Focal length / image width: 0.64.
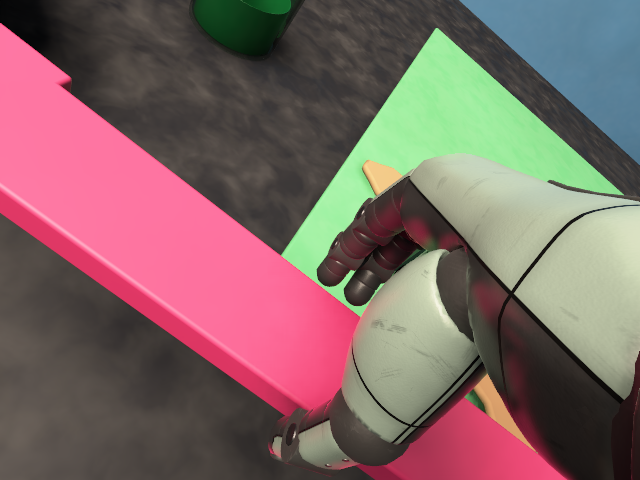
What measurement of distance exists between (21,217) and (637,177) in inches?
66.90

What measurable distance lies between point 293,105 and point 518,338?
0.583 metres

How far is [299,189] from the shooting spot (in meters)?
0.519

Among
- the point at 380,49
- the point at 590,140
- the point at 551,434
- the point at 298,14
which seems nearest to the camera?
the point at 551,434

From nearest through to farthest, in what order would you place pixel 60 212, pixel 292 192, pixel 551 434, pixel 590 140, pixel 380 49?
pixel 551 434
pixel 60 212
pixel 292 192
pixel 380 49
pixel 590 140

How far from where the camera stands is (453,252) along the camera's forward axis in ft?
0.304

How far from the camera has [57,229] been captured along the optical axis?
15.0 centimetres

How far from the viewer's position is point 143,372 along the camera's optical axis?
1.060 ft

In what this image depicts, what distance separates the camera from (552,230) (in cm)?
6.9

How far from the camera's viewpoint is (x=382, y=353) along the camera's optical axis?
0.093m

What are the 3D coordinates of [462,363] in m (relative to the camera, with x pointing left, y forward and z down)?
(-0.029, 0.086, 0.025)

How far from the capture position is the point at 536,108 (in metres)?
1.202

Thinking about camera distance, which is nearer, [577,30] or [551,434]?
[551,434]

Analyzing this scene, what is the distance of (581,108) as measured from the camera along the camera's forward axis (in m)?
1.830

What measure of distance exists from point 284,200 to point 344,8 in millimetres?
583

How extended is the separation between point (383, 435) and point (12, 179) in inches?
5.97

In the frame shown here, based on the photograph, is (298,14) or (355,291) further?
(298,14)

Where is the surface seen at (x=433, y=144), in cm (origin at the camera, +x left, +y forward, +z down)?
(-20.1, 74.1, -16.9)

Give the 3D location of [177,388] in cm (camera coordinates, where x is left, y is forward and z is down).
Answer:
(11.2, 33.0, 11.7)

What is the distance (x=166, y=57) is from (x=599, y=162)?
1255 millimetres

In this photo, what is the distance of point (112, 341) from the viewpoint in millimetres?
323

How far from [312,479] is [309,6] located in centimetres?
78.2

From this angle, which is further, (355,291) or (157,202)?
(355,291)
